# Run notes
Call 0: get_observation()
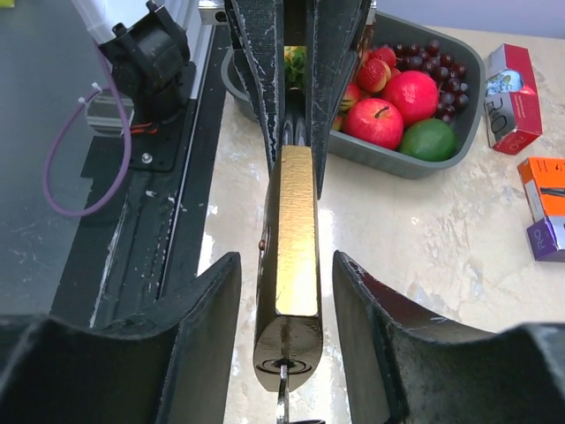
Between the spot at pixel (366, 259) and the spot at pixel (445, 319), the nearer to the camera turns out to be the spot at pixel (445, 319).
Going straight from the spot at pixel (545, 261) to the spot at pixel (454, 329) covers 19 in.
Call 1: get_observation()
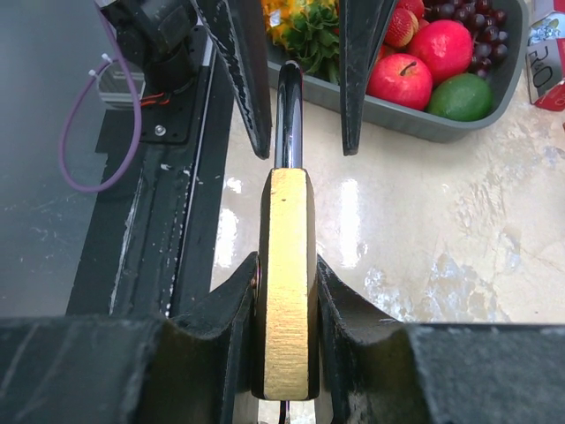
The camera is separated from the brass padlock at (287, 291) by 3 in.
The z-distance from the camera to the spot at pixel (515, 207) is 16 in.
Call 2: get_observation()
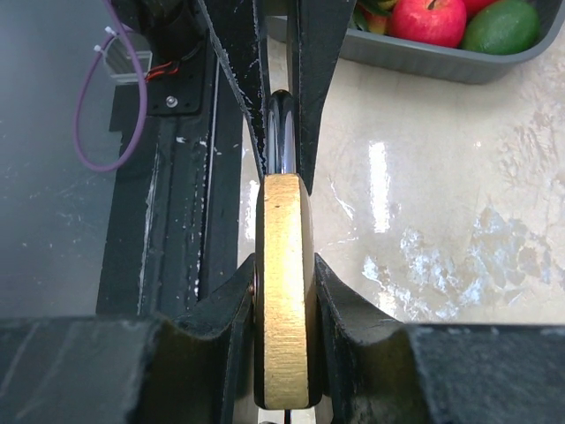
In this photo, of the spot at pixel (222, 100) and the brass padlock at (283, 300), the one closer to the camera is the brass padlock at (283, 300).
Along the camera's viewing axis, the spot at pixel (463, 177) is 15 in out.
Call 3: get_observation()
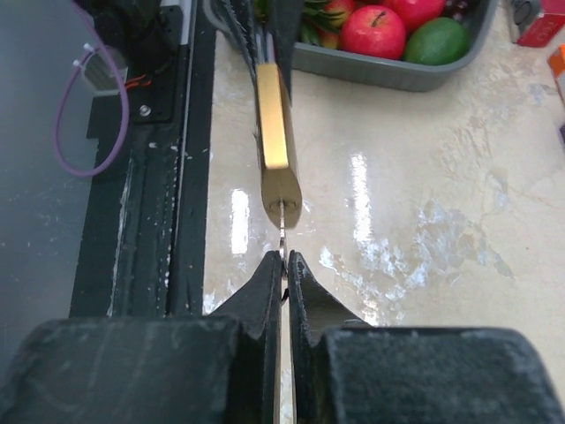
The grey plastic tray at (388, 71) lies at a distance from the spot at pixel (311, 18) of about 5 in.
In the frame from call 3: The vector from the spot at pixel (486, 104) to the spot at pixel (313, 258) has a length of 12 in.
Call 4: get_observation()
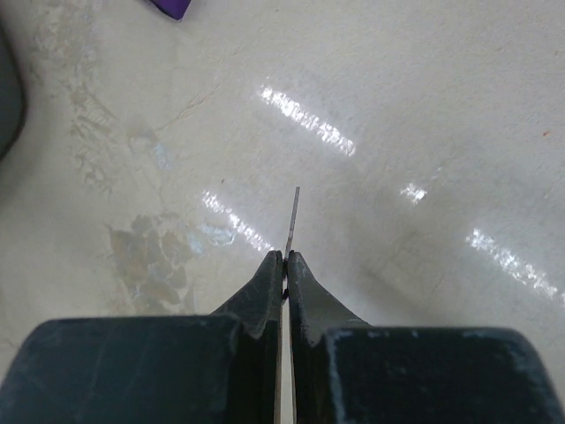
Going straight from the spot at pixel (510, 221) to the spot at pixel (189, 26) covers 10 in.
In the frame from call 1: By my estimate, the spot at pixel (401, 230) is 16 in from the camera.
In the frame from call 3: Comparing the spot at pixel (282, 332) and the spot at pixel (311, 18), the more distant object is the spot at pixel (311, 18).
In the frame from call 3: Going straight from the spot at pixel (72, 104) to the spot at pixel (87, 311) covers 11 in.
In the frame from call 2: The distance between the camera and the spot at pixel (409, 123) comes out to 16 in.
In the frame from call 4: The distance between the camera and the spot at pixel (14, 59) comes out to 13 in.
